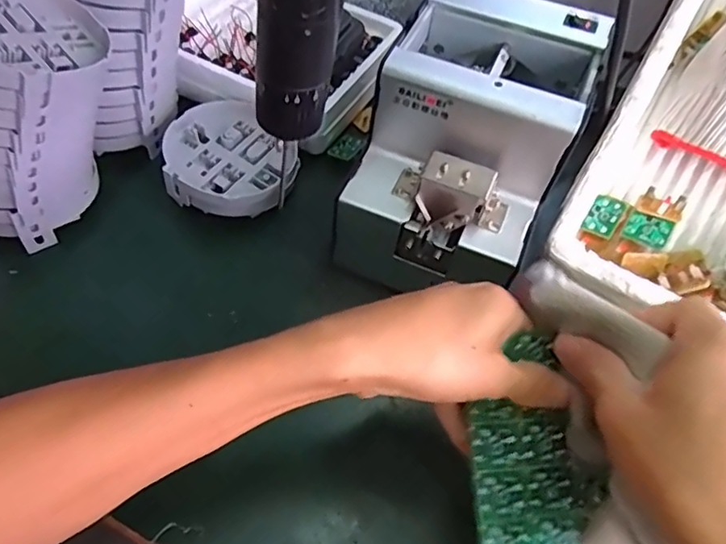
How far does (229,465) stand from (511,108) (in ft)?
0.935

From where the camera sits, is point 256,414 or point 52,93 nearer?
point 256,414

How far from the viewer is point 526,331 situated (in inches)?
12.30

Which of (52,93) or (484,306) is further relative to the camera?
(52,93)

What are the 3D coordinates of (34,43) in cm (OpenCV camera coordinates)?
(-19.7, -13.7, 32.2)

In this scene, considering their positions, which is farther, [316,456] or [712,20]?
[712,20]

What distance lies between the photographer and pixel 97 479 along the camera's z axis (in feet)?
0.727

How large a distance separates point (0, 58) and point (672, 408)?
0.383 m

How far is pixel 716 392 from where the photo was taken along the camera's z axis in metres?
0.227

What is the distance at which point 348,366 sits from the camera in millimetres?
236

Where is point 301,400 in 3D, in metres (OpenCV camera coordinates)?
(-0.028, 0.058, 0.251)

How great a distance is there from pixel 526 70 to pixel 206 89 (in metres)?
0.278

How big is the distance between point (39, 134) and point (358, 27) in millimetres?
298

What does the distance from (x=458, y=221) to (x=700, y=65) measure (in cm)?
22.7

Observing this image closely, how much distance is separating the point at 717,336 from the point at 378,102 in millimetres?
232

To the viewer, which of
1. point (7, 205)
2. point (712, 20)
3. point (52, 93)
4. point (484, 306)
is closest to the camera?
point (484, 306)

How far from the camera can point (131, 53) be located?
1.286ft

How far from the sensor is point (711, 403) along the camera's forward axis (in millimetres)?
225

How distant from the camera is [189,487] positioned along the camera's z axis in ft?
1.153

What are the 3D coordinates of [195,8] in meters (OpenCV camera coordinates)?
(-0.157, -0.246, 0.517)

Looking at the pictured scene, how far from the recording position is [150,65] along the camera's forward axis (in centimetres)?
40.6

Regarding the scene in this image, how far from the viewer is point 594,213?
422 mm

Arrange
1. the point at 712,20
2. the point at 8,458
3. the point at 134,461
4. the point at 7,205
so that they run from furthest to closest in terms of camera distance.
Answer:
1. the point at 712,20
2. the point at 7,205
3. the point at 134,461
4. the point at 8,458
